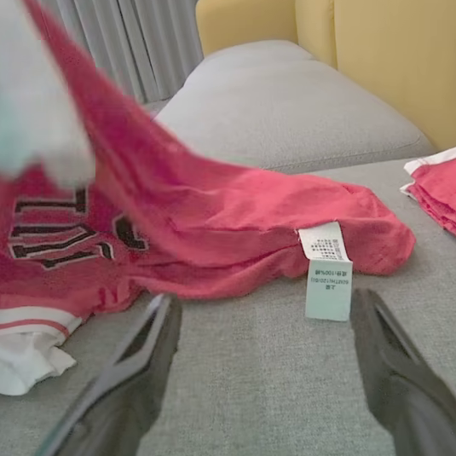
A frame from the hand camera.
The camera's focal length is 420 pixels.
(1) Range to the white label at <321, 239>? In centimetres, please. A rough figure will do. Don't use digits.
Solution: twenty-five centimetres
(2) how long the white label at <321, 239> in real life
In centimetres, please. A rough figure will do. Don't use digits.
Solution: six centimetres
(3) Would a 4.2 centimetres slot accommodate the white label at <321, 239> widthwise? (Y/N)
Solution: Y
